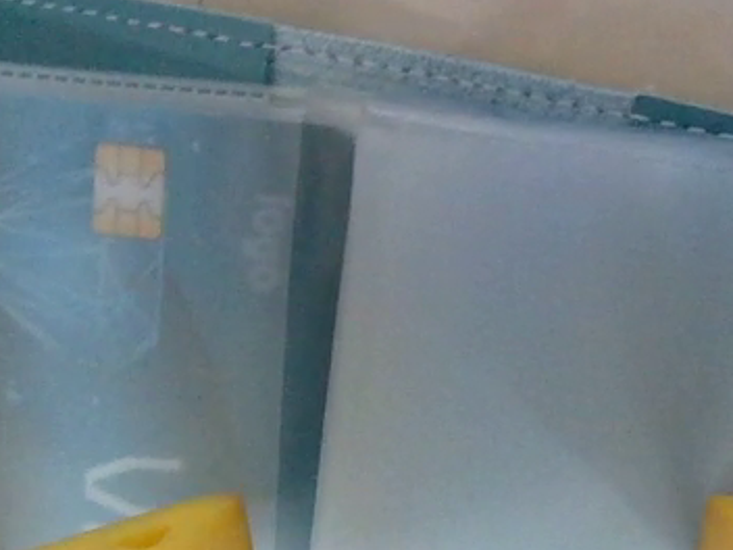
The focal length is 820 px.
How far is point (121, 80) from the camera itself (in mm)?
102

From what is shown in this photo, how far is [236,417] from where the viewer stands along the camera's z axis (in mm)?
105

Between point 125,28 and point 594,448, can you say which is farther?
point 125,28

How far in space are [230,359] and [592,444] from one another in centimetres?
4.4

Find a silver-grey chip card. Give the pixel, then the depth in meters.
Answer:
(78, 303), 0.105 meters

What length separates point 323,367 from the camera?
0.10 m

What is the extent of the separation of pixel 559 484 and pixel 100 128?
2.69 inches

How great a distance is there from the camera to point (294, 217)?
0.320 feet

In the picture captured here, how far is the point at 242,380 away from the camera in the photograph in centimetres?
10.3

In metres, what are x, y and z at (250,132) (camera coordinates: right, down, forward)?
(-0.013, -0.017, 0.097)

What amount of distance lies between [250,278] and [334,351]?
0.01 metres

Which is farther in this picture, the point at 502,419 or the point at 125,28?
the point at 125,28

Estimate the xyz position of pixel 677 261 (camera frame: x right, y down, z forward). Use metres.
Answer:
(0.032, -0.001, 0.082)

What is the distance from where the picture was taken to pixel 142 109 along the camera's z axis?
101 mm

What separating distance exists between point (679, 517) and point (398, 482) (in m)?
0.03

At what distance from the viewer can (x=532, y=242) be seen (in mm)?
85

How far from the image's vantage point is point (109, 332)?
10.5cm
